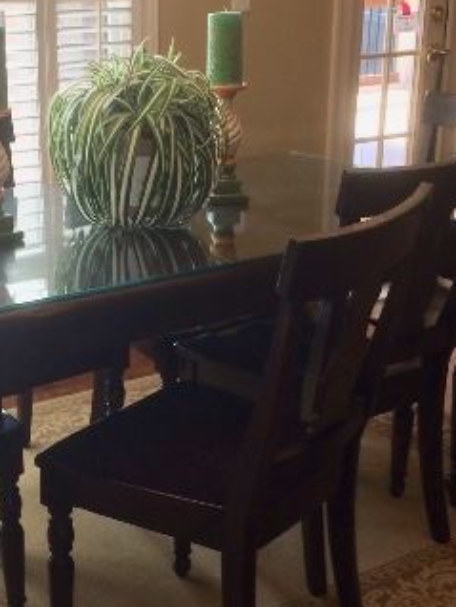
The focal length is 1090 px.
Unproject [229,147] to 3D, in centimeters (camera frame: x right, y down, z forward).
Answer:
(0, -34, 246)

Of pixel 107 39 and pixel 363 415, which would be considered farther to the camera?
pixel 107 39

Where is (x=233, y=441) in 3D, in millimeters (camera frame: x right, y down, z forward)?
(10, 250, 1971)

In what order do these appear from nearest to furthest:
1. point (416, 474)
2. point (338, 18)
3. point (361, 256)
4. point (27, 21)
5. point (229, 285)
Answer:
point (361, 256)
point (229, 285)
point (416, 474)
point (27, 21)
point (338, 18)

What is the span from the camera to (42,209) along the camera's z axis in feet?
7.88

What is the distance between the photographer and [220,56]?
97.1 inches

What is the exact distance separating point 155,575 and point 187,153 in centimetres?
93

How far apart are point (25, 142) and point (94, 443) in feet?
5.83

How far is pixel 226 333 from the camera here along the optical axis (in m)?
2.49

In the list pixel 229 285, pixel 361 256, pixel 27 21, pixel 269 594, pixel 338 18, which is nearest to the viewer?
pixel 361 256

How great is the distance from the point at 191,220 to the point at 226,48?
435mm

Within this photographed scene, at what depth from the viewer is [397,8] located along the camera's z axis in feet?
14.5

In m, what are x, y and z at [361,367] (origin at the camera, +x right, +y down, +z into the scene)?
(0.23, 0.11, 1.93)

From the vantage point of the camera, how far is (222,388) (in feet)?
7.61

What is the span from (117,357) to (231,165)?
1.73 ft

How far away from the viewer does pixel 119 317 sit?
184 cm

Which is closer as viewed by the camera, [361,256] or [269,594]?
[361,256]

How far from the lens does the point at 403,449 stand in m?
2.69

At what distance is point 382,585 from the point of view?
92.9 inches

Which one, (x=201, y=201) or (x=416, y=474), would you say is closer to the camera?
(x=201, y=201)

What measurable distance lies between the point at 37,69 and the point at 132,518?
1.99m

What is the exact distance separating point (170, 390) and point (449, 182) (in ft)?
2.16

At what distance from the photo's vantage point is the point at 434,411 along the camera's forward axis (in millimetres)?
2444
